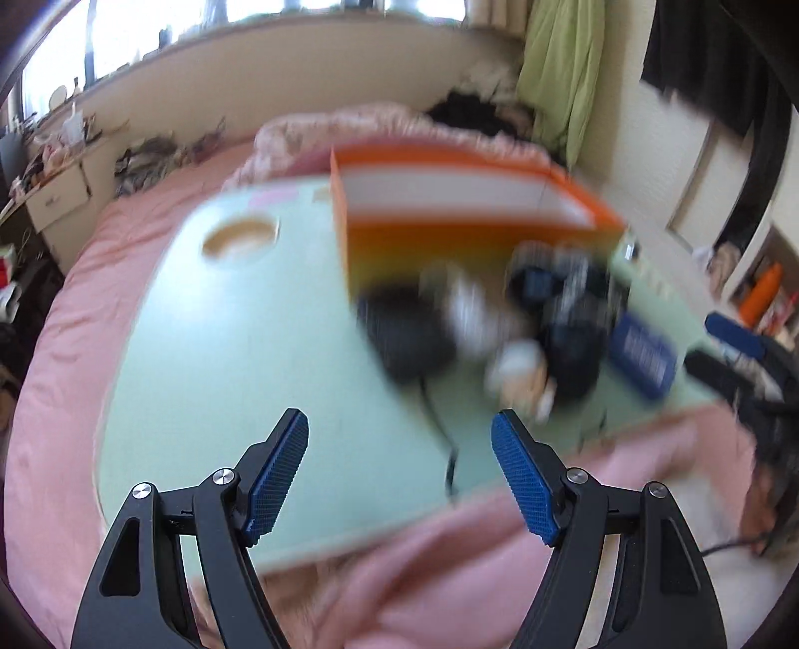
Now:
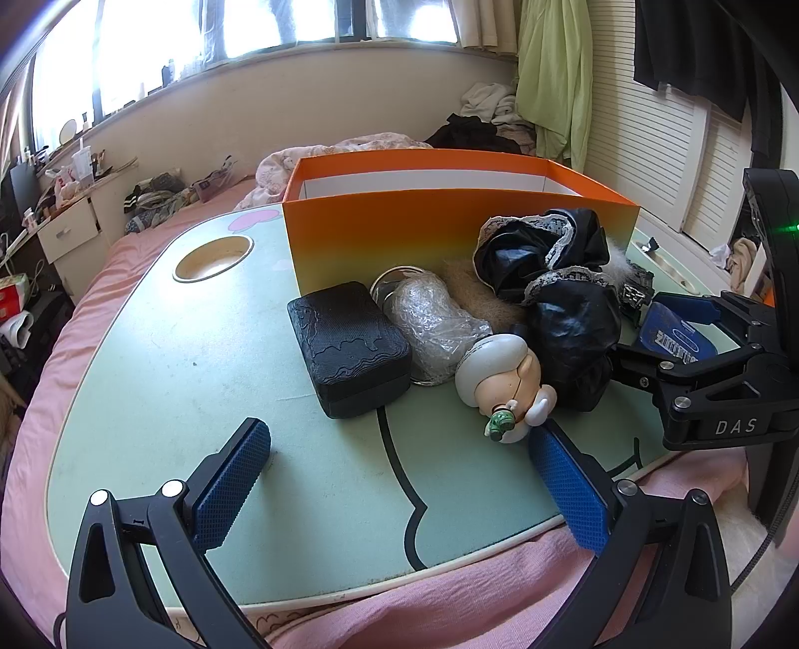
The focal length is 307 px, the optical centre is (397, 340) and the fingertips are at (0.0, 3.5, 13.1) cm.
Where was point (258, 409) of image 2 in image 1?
[321, 388]
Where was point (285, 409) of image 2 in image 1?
[348, 388]
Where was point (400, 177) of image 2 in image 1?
[424, 180]
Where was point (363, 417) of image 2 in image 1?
[411, 391]
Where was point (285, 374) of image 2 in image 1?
[342, 357]
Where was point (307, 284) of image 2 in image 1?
[357, 280]
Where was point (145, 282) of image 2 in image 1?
[169, 260]
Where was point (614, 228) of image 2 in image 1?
[605, 242]
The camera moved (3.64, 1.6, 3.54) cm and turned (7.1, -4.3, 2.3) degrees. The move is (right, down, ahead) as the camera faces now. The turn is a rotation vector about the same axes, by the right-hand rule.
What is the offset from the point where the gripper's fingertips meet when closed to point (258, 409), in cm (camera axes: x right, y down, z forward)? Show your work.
Match in image 1: (321, 388)
Lens distortion: too large to triangulate
Estimated depth ≈ 13.2 cm
Right of the camera ≈ -6.5 cm
Down from the camera ≈ 3.3 cm
From the fingertips = (right, down, depth) − fingertips = (-6.5, 3.3, 13.2) − (0.0, 3.5, 13.1) = (-6.5, -0.2, 0.1) cm
Between the fingers? no
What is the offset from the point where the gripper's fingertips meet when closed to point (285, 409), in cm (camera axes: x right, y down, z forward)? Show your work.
Match in image 1: (348, 388)
Lens distortion: too large to triangulate
Estimated depth ≈ 13.2 cm
Right of the camera ≈ -5.1 cm
Down from the camera ≈ 3.2 cm
From the fingertips = (right, down, depth) − fingertips = (-5.1, 3.2, 13.2) − (0.0, 3.5, 13.1) = (-5.1, -0.3, 0.1) cm
Between the fingers? no
